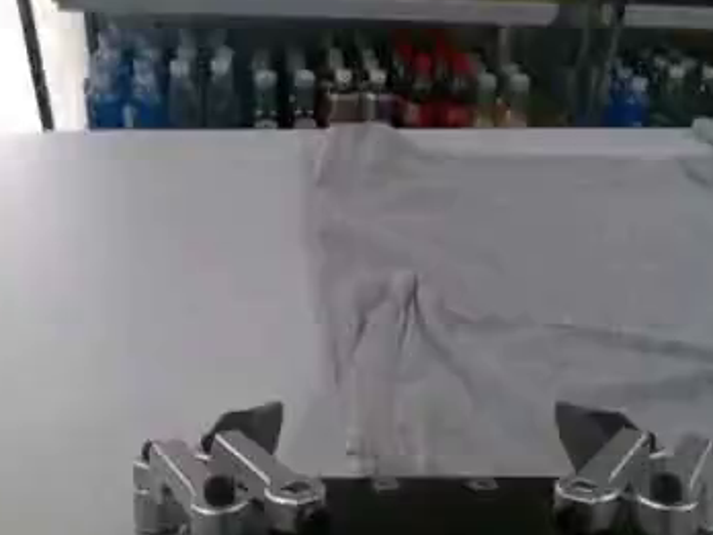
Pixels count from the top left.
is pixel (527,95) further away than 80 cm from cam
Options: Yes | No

Yes

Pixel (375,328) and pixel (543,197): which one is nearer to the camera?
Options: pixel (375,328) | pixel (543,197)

pixel (375,328)

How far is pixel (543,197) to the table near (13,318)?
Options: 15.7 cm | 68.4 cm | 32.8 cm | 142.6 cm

32.8 cm

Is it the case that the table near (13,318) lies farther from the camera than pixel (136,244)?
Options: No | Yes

No

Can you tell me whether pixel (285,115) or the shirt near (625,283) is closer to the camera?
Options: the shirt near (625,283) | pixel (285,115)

the shirt near (625,283)

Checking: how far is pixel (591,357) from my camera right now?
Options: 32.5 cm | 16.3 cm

32.5 cm

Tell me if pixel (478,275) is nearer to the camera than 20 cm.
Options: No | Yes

No

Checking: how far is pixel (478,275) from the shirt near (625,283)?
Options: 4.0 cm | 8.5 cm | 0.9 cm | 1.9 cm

8.5 cm

